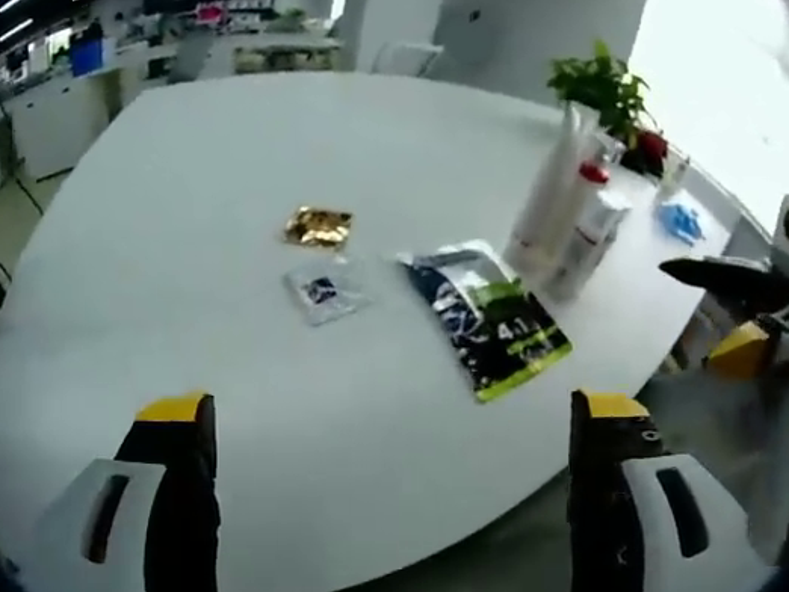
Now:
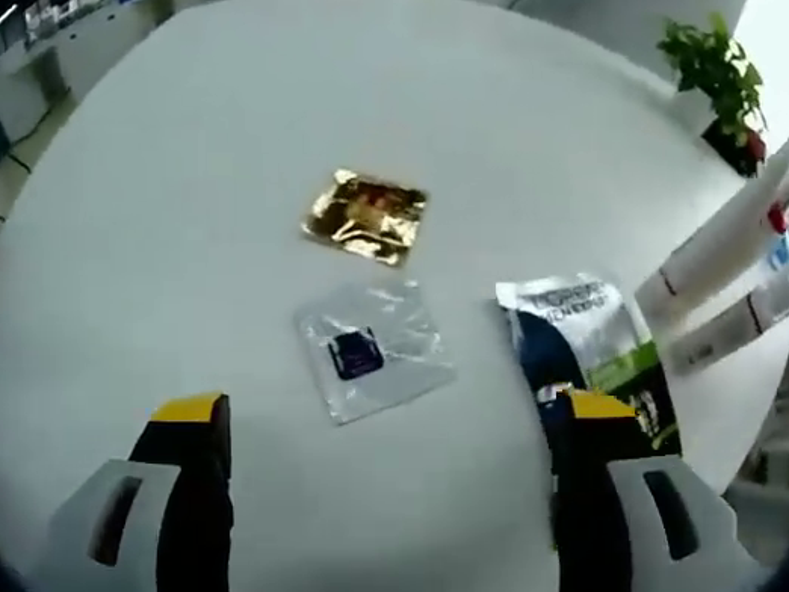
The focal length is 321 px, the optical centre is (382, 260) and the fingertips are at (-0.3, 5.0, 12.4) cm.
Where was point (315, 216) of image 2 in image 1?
[287, 230]
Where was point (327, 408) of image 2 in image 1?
[308, 318]
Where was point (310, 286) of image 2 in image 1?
[290, 263]
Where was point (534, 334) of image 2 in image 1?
[429, 277]
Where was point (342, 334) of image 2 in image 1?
[315, 279]
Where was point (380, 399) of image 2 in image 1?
[341, 309]
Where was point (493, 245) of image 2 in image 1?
[398, 236]
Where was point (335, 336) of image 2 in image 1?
[312, 281]
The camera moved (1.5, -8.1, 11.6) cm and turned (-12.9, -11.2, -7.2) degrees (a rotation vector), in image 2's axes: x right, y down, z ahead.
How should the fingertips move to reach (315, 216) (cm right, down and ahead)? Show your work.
Match in image 1: (287, 230)
Lens distortion: small
Corrected for the turn = (287, 230) rotated by (12.9, 11.2, 7.2) degrees = (358, 149)
Disparity in y = 149 - 216 = -67 px
Pixels from centre = 149 - 260 = -111 px
Depth = (focal length * move down - pixels from centre * move ahead) / disparity = (321 * (-8.1) - (-111) * 11.6) / (-67) = (-2600.1 - (-1287.6)) / (-67) = -1312.5 / (-67) = 19.6 cm
Right of the camera = (x - centre x) * depth / focal length = (315 - 382) * 19.6 / 321 = -4.1 cm
Down from the camera = (y - centre y) * depth / focal length = (216 - 260) * 19.6 / 321 = -2.7 cm
Offset = (right, down, depth) - fingertips = (-4.1, -2.7, 19.6) - (-0.3, 5.0, 12.4) = (-3.8, -7.7, 7.2) cm
Between the fingers? no
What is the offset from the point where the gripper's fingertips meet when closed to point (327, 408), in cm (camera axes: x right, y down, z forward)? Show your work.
Match in image 1: (308, 318)
Lens distortion: small
Corrected for the turn = (308, 318) rotated by (12.9, 11.2, 7.2) degrees = (371, 239)
Disparity in y = 239 - 408 = -169 px
Pixels from centre = 239 - 260 = -21 px
Depth = (focal length * move down - pixels from centre * move ahead) / disparity = (321 * (-8.1) - (-21) * 11.6) / (-169) = (-2600.1 - (-243.6)) / (-169) = -2356.5 / (-169) = 13.9 cm
Right of the camera ~ -2.6 cm
Down from the camera ~ 7.0 cm
Offset = (right, down, depth) - fingertips = (-2.6, 7.0, 13.9) - (-0.3, 5.0, 12.4) = (-2.3, 2.0, 1.5) cm
Between the fingers? no
